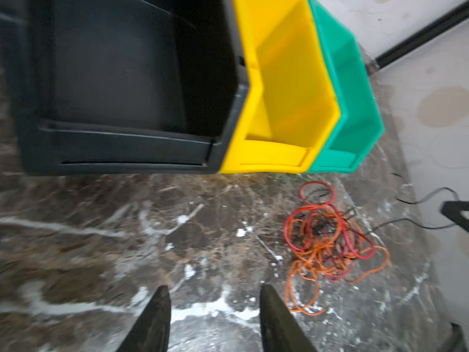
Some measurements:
From this vantage point, how far off is the yellow bin at (290, 114)? I need it in millimeters. Roughly is fine. Don't use digits.
Answer:
two hundred thirty-nine millimetres
Relative to the claw's center line in the wrist camera, how far up or down is the green plastic bin at (358, 131)? I need it in millimeters. Roughly is fine. Don't use digits.
Answer:
eighteen millimetres up
Tell me the horizontal and vertical moves to align the end effector with the black plastic bin at (126, 73). I need it in millimeters. Roughly is fine. Don't use digits.
Answer:
seventy-one millimetres left, eighty-six millimetres up
What forward distance along the gripper's pointing direction separates the fingertips from the green plastic bin at (358, 131)? I need it in millimeters. Roughly is fine. Don't use digits.
Answer:
two hundred twenty-four millimetres
Going 72 millimetres along the direction the fingers point: short of the black plastic bin at (126, 73) still?
Answer:
yes
Could you tell me the side and height adjustment to line the gripper up with the yellow bin at (290, 114)? I need it in millimeters. Roughly is fine. Don't use digits.
Answer:
ninety-three millimetres right, forty-six millimetres up
can u tell if the green plastic bin at (358, 131) is left or right of gripper
Answer:
right
